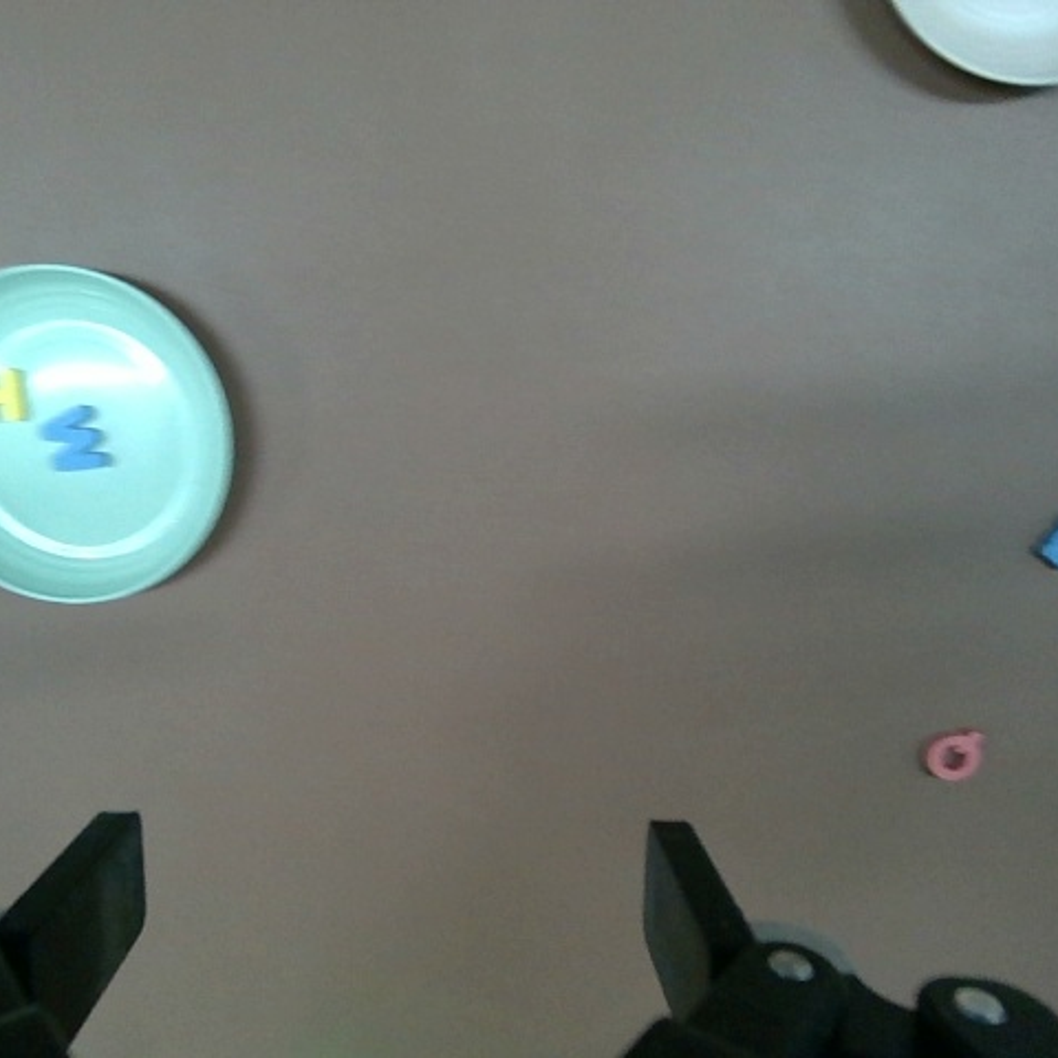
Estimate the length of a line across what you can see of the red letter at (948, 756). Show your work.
Real size: about 3.9 cm
Opposite edges: (922, 756), (981, 756)
Apparent size = 981 - 922 = 59 px
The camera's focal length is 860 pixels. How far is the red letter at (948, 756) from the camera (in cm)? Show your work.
Depth = focal length * real size / apparent size = 860 * 3.9 / 59 = 56.8 cm
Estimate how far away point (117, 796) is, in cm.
57.6
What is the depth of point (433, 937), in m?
0.60
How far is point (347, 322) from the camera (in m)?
0.51
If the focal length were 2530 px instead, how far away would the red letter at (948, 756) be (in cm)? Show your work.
Depth = focal length * real size / apparent size = 2530 * 3.9 / 59 = 167.2 cm
